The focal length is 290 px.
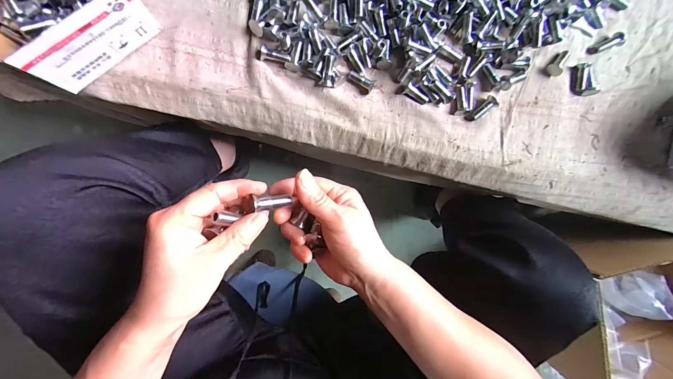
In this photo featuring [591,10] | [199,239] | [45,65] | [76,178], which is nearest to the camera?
[199,239]

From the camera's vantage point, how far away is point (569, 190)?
421 mm

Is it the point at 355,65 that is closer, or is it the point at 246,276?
the point at 355,65

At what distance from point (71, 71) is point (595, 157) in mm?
663

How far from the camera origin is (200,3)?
1.180 feet

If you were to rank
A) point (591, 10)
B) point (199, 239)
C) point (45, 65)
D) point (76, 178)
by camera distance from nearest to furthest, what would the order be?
1. point (199, 239)
2. point (76, 178)
3. point (45, 65)
4. point (591, 10)

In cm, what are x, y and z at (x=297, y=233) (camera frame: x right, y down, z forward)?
(-3.5, 3.9, 25.9)

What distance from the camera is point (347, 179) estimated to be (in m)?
0.728

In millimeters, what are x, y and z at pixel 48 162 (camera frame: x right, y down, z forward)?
(-240, -22, 242)

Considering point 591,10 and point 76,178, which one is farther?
point 591,10

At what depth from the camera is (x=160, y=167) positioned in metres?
0.340

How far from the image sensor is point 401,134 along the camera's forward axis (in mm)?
381

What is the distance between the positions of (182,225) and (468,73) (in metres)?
0.385

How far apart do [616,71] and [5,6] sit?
29.65 inches

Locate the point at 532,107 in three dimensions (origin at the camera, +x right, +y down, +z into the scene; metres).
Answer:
(0.271, -0.113, 0.401)

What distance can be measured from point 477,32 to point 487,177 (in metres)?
0.193

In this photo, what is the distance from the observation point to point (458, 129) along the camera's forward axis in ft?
1.272

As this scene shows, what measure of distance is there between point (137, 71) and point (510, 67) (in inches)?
18.88

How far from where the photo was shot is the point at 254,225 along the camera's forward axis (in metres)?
0.227

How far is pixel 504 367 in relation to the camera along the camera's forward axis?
0.245 metres

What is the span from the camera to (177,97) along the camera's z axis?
0.359 meters

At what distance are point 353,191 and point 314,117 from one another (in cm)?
14.0
